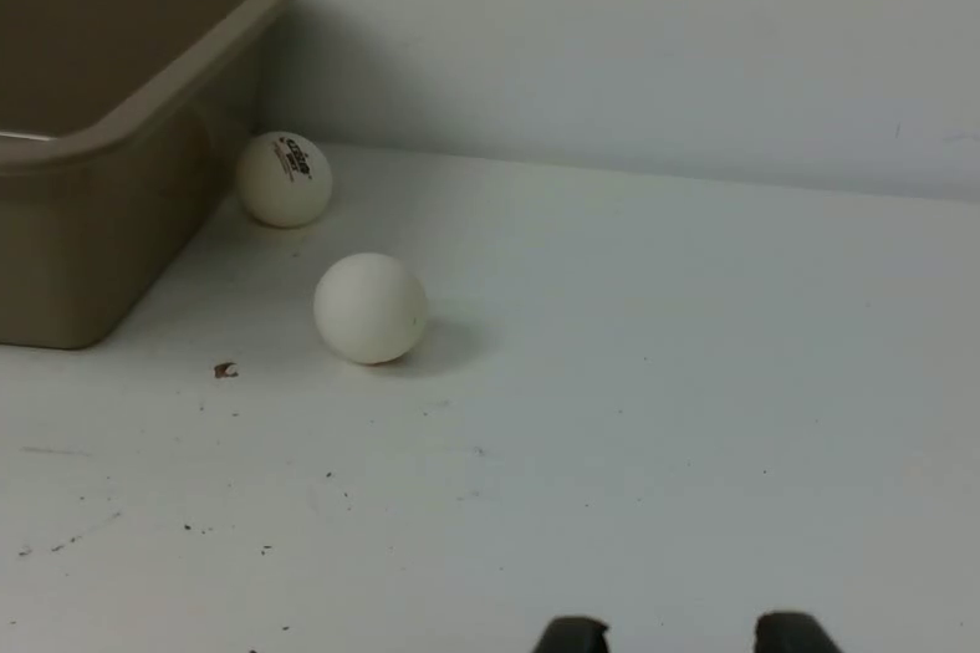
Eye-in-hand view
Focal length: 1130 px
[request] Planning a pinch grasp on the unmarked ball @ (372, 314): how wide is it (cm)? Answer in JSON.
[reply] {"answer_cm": 4}
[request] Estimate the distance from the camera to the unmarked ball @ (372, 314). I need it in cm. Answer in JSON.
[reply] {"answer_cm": 41}
